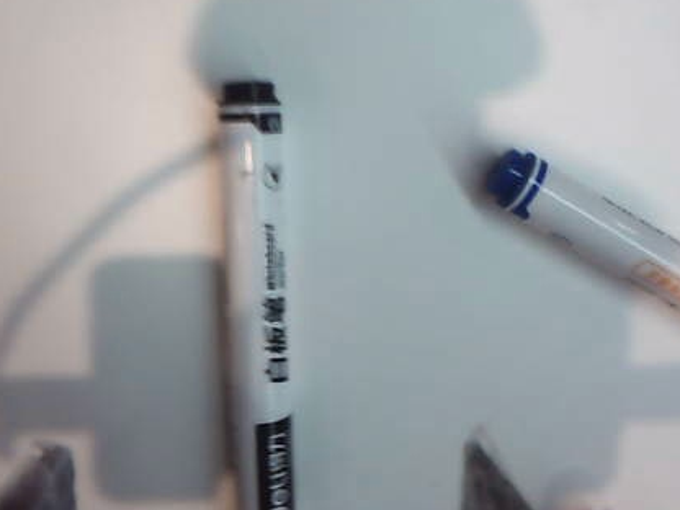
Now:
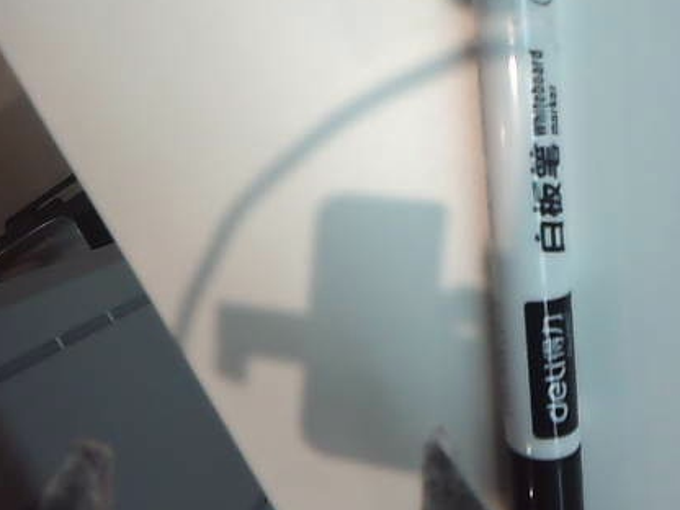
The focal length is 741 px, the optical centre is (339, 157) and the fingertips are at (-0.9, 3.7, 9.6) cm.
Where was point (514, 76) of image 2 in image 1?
[252, 242]
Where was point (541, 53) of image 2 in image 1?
[273, 226]
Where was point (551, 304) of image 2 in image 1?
[277, 425]
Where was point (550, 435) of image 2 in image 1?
out of view
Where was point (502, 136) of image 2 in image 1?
[242, 287]
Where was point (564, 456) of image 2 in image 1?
out of view
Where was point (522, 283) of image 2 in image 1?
[254, 408]
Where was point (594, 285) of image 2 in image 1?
[310, 405]
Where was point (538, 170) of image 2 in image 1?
[269, 317]
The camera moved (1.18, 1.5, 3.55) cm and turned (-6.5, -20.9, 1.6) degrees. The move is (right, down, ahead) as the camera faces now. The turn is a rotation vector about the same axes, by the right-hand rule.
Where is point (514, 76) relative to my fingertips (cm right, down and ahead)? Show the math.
Same point in image 1: (252, 242)
Lens distortion: small
Without the rotation = (252, 242) rotated by (6.5, 20.9, -1.6) degrees = (528, 156)
Parallax in y = 156 - 76 = 80 px
Pixels from centre = 156 - 157 = -1 px
Depth = (focal length * move down - pixels from centre * move ahead) / parallax = (741 * 1.5 - (-1) * 3.55) / 80 = (1111.5 - (-3.55)) / 80 = 1115.05 / 80 = 13.9 cm
Right of the camera = (x - centre x) * depth / focal length = (514 - 339) * 13.9 / 741 = 3.3 cm
Down from the camera = (y - centre y) * depth / focal length = (76 - 157) * 13.9 / 741 = -1.5 cm
Offset = (right, down, depth) - fingertips = (3.3, -1.5, 13.9) - (-0.9, 3.7, 9.6) = (4.2, -5.2, 4.3) cm
Is that point where the fingertips would close? no
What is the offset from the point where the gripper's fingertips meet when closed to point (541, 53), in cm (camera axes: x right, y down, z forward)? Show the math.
Same point in image 1: (273, 226)
Lens distortion: small
Without the rotation = (273, 226) rotated by (6.5, 20.9, -1.6) degrees = (550, 140)
Parallax in y = 140 - 53 = 87 px
Pixels from centre = 140 - 157 = -17 px
Depth = (focal length * move down - pixels from centre * move ahead) / parallax = (741 * 1.5 - (-17) * 3.55) / 87 = (1111.5 - (-60.35)) / 87 = 1171.85 / 87 = 13.5 cm
Right of the camera = (x - centre x) * depth / focal length = (541 - 339) * 13.5 / 741 = 3.7 cm
Down from the camera = (y - centre y) * depth / focal length = (53 - 157) * 13.5 / 741 = -1.9 cm
Offset = (right, down, depth) - fingertips = (3.7, -1.9, 13.5) - (-0.9, 3.7, 9.6) = (4.6, -5.6, 3.9) cm
Is that point where the fingertips would close? no
